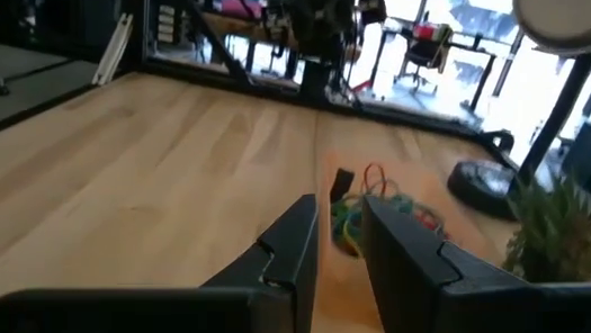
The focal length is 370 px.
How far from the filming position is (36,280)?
0.888 ft

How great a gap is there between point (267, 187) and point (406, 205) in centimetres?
17.0

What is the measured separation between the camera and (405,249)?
74 millimetres

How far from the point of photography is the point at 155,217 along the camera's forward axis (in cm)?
35.5

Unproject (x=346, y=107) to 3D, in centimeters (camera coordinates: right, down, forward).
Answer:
(10.4, -12.2, 74.6)

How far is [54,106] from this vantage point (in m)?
0.528

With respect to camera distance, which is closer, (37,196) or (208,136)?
(37,196)

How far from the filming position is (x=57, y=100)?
21.48 inches

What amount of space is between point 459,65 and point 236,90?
382.9 cm

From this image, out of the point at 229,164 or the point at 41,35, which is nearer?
the point at 229,164

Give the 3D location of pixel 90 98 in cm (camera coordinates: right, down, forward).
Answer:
(-31.7, -10.6, 57.7)

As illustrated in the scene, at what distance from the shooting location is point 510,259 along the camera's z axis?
0.382 metres

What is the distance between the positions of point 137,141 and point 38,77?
28.4 centimetres

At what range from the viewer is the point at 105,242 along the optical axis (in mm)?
315

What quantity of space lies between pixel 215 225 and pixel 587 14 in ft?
1.354

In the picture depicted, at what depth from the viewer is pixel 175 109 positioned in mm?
602

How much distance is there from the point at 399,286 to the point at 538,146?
52.3 cm

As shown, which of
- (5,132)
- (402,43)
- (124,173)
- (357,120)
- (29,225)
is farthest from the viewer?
(402,43)

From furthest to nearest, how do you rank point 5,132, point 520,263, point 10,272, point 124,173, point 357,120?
point 357,120 → point 5,132 → point 124,173 → point 520,263 → point 10,272

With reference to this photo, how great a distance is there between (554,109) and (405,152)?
0.229 meters

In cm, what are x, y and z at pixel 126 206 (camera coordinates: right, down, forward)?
(-16.2, 3.8, 36.2)

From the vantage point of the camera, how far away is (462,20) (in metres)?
3.905
